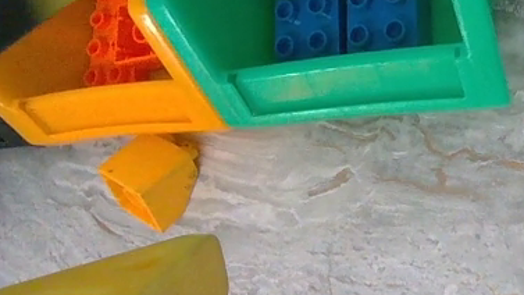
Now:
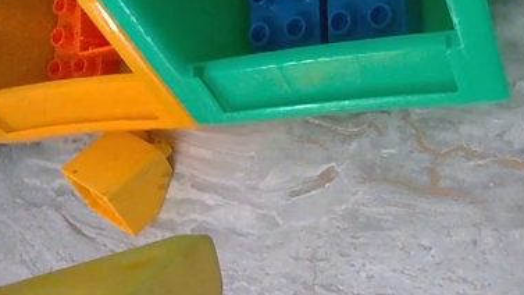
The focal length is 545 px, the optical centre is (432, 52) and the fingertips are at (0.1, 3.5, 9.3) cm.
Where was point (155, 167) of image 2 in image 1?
[183, 169]
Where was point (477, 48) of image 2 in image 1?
[482, 57]
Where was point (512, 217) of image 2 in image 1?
[511, 213]
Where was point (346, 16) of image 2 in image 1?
[364, 29]
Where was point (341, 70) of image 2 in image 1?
[360, 77]
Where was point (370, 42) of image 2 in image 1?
[386, 52]
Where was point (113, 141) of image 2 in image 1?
[144, 143]
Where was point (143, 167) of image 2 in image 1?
[172, 168]
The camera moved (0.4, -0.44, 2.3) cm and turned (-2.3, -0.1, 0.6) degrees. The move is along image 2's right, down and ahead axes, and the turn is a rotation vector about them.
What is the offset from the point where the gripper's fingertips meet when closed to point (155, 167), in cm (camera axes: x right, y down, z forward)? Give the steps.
In image 1: (183, 169)
Lens distortion: small
With the camera's turn undone = (183, 169) rotated by (2.3, 0.1, -0.6) degrees = (187, 149)
Shift in x = 187 - 155 = 32 px
Pixels from centre = 187 - 432 = -245 px
Depth = (focal length × move right - pixels from centre × move ahead) / shift = (545 × 0.4 - (-245) × 2.3) / 32 = (218 - (-563.5)) / 32 = 781.5 / 32 = 24.4 cm
Right of the camera = (x - centre x) × depth / focal length = (155 - 432) × 24.4 / 545 = -12.4 cm
Down from the camera = (y - centre y) × depth / focal length = (167 - 52) × 24.4 / 545 = 5.1 cm
From the fingertips = (right, down, depth) - fingertips = (-12.4, 5.1, 24.4) - (0.1, 3.5, 9.3) = (-12.5, 1.6, 15.1) cm
If I closed now, would that point be between the fingertips? no
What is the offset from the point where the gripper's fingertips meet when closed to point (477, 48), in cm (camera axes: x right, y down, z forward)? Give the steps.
In image 1: (482, 57)
Lens distortion: small
With the camera's turn undone = (482, 57) rotated by (2.3, 0.1, -0.6) degrees = (483, 35)
Shift in y = 35 - 48 = -13 px
Pixels from centre = 35 - 52 = -17 px
Depth = (focal length × move down - pixels from centre × move ahead) / shift = (545 × (-0.44) - (-17) × 2.3) / (-13) = (-239.8 - (-39.1)) / (-13) = -200.7 / (-13) = 15.4 cm
Right of the camera = (x - centre x) × depth / focal length = (477 - 432) × 15.4 / 545 = 1.3 cm
Down from the camera = (y - centre y) × depth / focal length = (48 - 52) × 15.4 / 545 = -0.1 cm
From the fingertips = (right, down, depth) - fingertips = (1.3, -0.1, 15.4) - (0.1, 3.5, 9.3) = (1.2, -3.6, 6.1) cm
If I closed now, would that point be between the fingertips? no
